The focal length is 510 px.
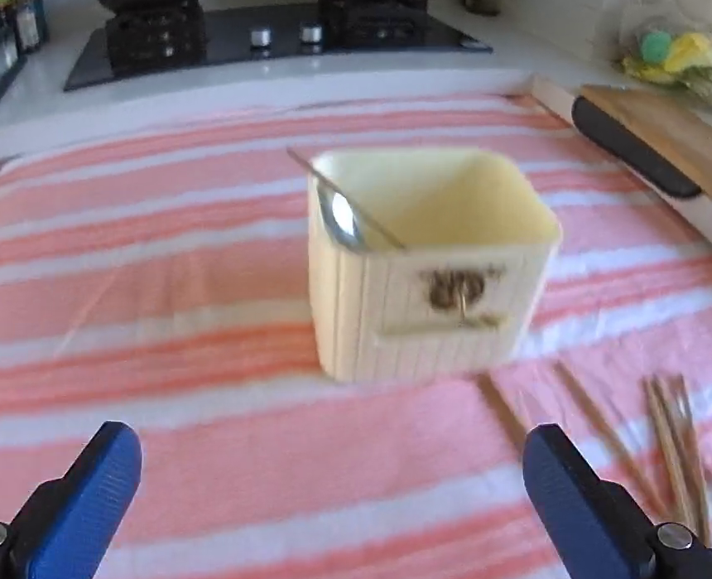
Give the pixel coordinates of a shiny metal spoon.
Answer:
(343, 221)

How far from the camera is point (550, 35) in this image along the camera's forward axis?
39.57 inches

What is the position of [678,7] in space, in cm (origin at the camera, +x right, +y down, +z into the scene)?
(67.9, -57.9, 78.5)

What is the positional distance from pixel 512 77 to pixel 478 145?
0.231 meters

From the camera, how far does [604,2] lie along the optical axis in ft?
2.714

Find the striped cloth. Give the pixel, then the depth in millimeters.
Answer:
(251, 536), 280 millimeters

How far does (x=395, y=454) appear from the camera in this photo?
0.330 m

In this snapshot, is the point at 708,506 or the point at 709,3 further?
the point at 709,3

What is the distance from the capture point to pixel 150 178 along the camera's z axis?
0.558m

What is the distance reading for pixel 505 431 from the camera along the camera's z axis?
347 mm

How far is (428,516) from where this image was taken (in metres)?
0.298

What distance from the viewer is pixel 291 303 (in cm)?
42.5

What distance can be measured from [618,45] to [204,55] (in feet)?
2.727

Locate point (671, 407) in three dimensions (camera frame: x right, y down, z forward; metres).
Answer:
(0.266, 0.098, 0.361)

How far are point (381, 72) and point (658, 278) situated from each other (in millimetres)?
488

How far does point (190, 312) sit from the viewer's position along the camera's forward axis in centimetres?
40.7

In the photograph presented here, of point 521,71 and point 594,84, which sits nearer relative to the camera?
point 594,84

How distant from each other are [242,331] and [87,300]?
150 millimetres

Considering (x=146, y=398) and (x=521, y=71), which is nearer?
(x=146, y=398)
